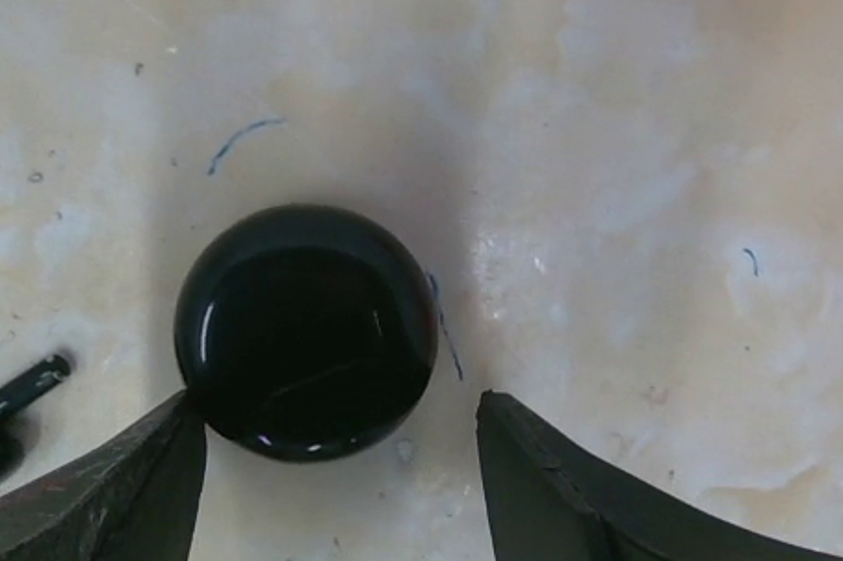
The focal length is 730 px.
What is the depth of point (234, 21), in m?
0.135
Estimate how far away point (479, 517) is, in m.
0.162
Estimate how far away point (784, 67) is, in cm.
14.3
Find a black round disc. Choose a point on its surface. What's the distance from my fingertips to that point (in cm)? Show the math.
Where the fingertips would meet: at (347, 404), depth ≈ 14.9 cm
Black round disc: at (305, 313), depth ≈ 13.1 cm
Ahead = object depth − fingertip depth = 13.1 − 14.9 = -1.8 cm
Right of the fingertips ≈ -0.7 cm
Down from the fingertips ≈ -1.9 cm
Distance = √(ahead² + right² + down²) = √((-1.8)² + (-0.7)² + (-1.9)²) = 2.7 cm
